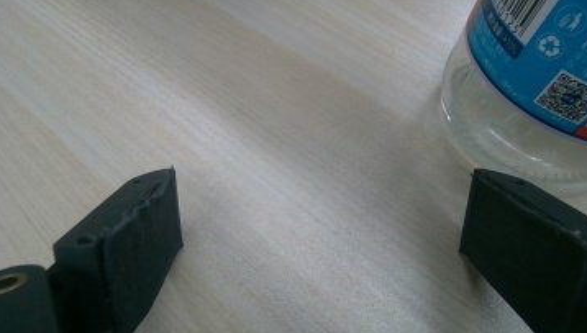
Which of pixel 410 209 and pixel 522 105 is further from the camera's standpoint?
pixel 410 209

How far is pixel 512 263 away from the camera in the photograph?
0.074 metres

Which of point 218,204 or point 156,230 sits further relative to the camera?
point 218,204

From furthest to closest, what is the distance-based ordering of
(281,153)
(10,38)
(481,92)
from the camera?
(10,38) → (281,153) → (481,92)

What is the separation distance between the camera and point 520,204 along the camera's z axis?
0.071 meters

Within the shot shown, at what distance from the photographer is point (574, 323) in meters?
0.062

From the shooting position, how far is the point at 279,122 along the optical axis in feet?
0.407

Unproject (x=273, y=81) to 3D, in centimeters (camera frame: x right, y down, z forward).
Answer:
(-0.8, -3.2, 13.3)

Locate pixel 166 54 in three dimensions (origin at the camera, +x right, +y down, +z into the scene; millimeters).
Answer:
(-50, -44, 139)

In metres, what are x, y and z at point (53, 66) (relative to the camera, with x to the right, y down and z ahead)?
(-0.093, -0.039, 0.135)

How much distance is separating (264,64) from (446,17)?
8.1cm

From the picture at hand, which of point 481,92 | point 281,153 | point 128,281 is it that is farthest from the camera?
point 281,153

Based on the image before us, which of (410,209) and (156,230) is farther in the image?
(410,209)

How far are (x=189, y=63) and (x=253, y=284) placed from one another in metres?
0.087

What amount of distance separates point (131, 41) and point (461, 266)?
14.3 cm

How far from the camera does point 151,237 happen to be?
0.074m

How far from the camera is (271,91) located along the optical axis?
0.130m

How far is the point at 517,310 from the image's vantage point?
0.239ft

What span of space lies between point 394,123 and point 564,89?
0.053m

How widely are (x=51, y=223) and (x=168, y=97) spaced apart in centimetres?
5.5

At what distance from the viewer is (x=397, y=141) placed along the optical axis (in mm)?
121

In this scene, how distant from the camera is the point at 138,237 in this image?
0.224 feet

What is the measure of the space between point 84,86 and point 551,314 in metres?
0.152
